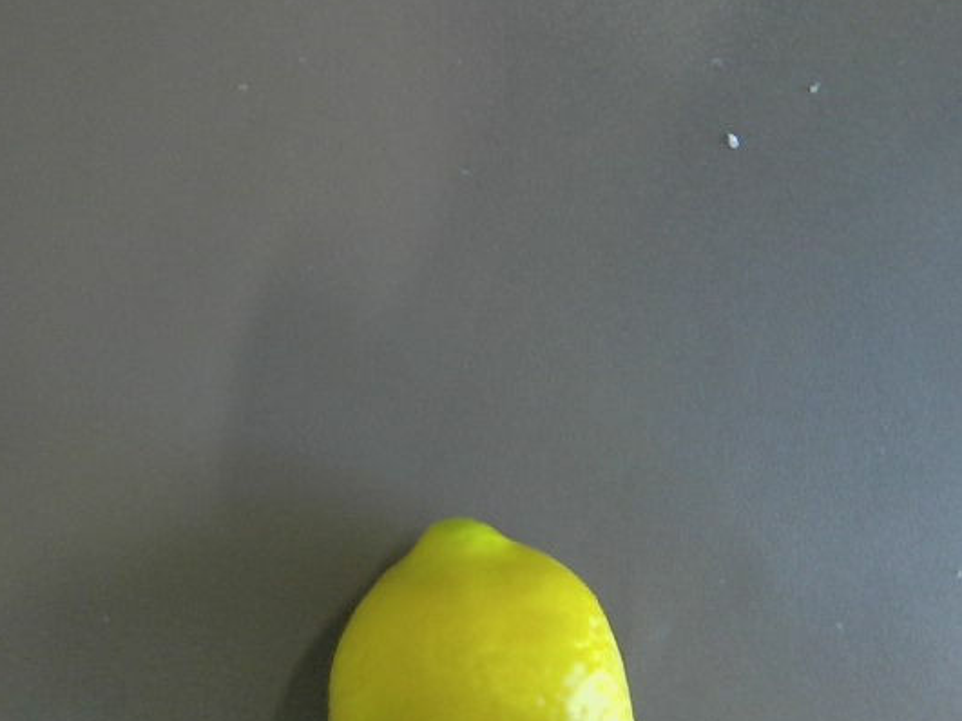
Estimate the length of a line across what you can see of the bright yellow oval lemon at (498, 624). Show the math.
True size ~ 5.2 cm
Opposite edges: (348, 624), (607, 624)
Size in the image = 607 - 348 = 259 px
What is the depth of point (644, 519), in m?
0.206
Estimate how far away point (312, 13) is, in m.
0.201
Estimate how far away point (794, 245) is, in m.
0.205
